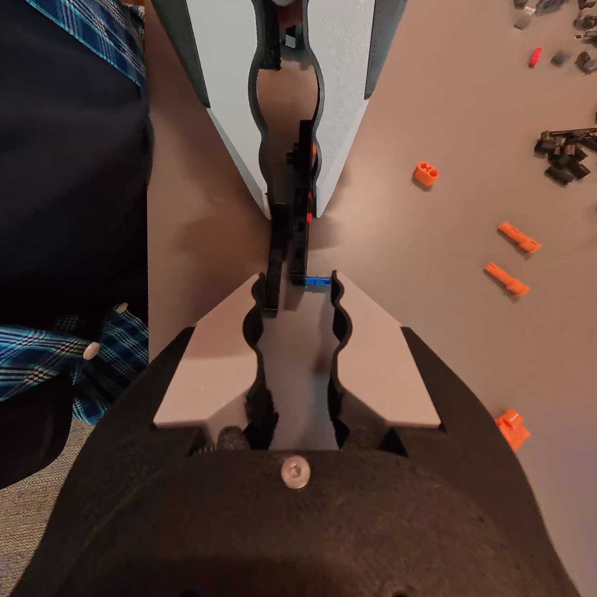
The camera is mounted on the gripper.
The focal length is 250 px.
depth at the surface at (307, 128)	0.156 metres
distance from camera to the blue pin @ (318, 281)	0.150 metres
dist the blue pin @ (318, 281) to the black beam @ (271, 290)	0.029 metres
